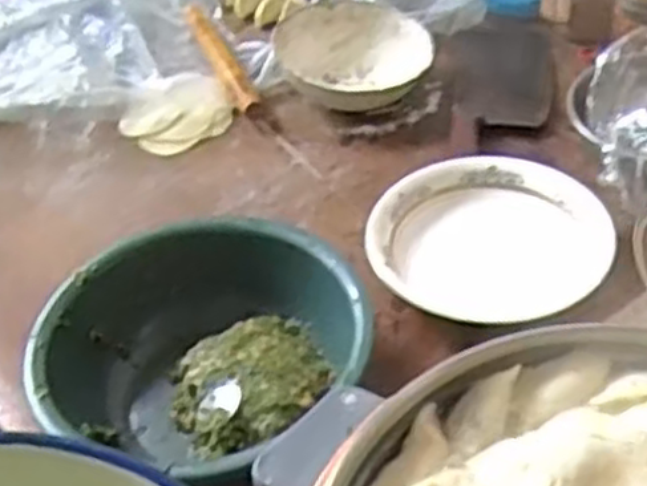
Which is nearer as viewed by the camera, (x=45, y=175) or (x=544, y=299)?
(x=544, y=299)

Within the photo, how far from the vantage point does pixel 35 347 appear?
2.251 ft

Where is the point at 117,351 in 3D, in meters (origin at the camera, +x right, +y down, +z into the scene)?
(-0.160, 0.084, 0.754)

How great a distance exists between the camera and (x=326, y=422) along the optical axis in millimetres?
476

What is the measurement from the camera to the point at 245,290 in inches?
29.77

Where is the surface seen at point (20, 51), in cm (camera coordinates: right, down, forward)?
(-31.9, -20.2, 103.5)

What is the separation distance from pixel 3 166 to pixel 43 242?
0.134 metres

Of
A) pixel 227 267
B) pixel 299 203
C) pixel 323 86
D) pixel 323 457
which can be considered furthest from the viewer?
pixel 323 86

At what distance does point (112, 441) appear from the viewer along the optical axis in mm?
692

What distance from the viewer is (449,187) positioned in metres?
0.834

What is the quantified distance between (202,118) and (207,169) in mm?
73

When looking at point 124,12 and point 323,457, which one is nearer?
point 323,457

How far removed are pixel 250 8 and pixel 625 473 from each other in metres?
0.805

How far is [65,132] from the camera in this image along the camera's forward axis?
98.8 centimetres

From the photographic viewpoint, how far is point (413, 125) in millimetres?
960

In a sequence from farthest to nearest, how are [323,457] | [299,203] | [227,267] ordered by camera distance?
[299,203] > [227,267] > [323,457]

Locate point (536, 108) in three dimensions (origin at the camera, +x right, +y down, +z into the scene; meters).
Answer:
(0.209, -0.133, 0.945)

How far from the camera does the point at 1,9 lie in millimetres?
1131

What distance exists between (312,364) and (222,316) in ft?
0.294

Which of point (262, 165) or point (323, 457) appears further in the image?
point (262, 165)

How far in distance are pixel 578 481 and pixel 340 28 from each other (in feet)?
2.246

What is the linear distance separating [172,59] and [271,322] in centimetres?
43.0

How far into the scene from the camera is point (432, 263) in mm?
789
